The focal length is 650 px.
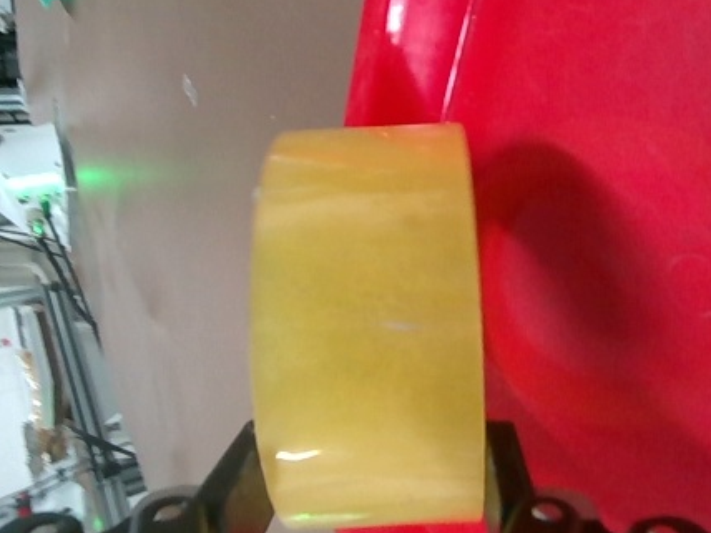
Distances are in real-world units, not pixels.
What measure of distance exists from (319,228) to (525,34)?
0.101 m

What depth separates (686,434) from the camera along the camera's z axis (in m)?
0.163

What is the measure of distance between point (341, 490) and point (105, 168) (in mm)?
801

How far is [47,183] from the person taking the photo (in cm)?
113.0

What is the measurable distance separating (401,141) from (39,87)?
1474 millimetres

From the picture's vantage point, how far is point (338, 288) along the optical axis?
12.9 centimetres

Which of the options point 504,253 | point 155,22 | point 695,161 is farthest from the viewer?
point 155,22

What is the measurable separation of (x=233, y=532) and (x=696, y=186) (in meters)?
0.129

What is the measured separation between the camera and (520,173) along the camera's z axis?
0.200 m

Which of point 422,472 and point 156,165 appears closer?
point 422,472

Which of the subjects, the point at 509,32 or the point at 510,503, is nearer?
the point at 510,503

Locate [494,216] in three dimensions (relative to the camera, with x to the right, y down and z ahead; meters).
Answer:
(0.047, -0.017, 0.215)

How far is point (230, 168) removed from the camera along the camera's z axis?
1.456 ft

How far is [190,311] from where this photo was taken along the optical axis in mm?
590

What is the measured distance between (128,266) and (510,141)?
27.13 inches

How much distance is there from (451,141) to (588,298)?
2.76 inches

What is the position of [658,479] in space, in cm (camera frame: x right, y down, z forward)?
(8.4, 5.9, 17.3)

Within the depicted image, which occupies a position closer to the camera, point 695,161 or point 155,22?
point 695,161

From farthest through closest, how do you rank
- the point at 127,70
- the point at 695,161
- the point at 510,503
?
1. the point at 127,70
2. the point at 695,161
3. the point at 510,503

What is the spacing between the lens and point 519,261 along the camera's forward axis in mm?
208

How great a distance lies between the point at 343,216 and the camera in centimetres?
13.5

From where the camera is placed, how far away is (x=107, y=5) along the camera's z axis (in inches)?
27.94

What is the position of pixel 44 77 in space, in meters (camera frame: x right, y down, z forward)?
(-0.605, -0.372, 1.300)
